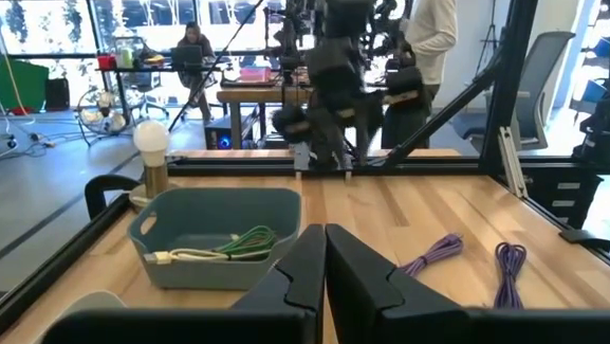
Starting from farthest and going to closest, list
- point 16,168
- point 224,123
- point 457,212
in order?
point 16,168, point 224,123, point 457,212

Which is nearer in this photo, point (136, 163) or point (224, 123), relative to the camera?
point (224, 123)

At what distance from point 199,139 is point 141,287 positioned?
337.6cm

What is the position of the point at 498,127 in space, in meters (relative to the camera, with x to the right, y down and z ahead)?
(0.401, -0.092, 0.722)

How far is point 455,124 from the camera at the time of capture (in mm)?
2536

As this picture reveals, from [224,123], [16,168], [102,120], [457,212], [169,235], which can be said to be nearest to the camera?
[169,235]

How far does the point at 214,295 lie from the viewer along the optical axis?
40.4 cm

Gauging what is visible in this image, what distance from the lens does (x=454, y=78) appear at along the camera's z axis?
4.774 m

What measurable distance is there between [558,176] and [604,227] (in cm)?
206.2

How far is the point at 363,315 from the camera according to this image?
2.59 inches

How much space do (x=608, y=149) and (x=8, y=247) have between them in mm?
2790

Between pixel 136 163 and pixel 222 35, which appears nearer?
pixel 136 163

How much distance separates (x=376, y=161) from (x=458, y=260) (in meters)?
0.342

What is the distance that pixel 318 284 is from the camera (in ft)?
0.220

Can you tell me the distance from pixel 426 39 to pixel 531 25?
1.412 m

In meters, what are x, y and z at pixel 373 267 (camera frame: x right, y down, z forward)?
(0.015, 0.021, 0.074)

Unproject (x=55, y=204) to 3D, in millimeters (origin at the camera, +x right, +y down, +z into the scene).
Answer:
(-1901, 250, 2518)

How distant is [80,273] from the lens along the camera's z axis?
0.443 meters

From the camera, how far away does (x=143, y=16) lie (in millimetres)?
4053

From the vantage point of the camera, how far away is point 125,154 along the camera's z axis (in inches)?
141.84

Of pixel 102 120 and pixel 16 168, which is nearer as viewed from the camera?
pixel 16 168

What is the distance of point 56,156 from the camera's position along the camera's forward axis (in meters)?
3.568

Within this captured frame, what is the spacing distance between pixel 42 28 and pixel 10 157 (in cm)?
165.6
